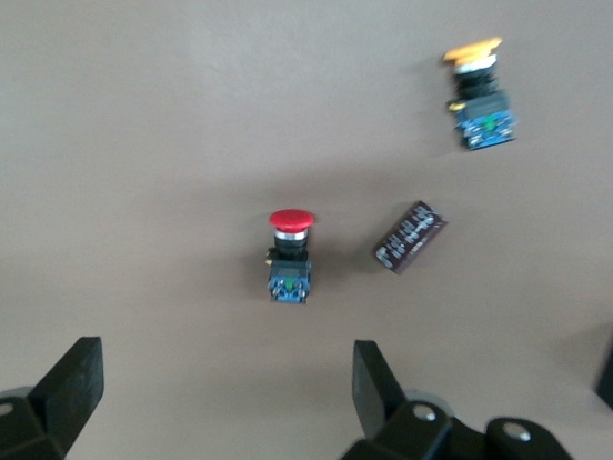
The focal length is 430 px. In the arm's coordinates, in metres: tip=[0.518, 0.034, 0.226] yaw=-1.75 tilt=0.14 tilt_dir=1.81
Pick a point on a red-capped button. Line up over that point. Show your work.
Red-capped button: at (291, 221)
Spot straight below the gripper: (277, 223)
Gap right in the picture ≈ 0.012 m
Gap up in the picture ≈ 0.001 m
Picture right, in the arm's axes = (cos(yaw), sin(yaw)) = (cos(-1.75), sin(-1.75)) = (-0.178, -0.984)
Picture up, in the arm's axes = (-sin(yaw), cos(yaw)) = (0.984, -0.178)
Move = gap right * picture right + gap up * picture up = 0.012 * (-0.178, -0.984) + 0.001 * (0.984, -0.178) = (-0.001, -0.012) m
New position = tip + move = (0.518, 0.034) + (-0.001, -0.012) = (0.517, 0.022) m
Length of the move = sqrt((-0.001)^2 + (-0.012)^2) = 0.012 m
Lined up before the move (within 0.02 m)? 0.012 < 0.02, so yes
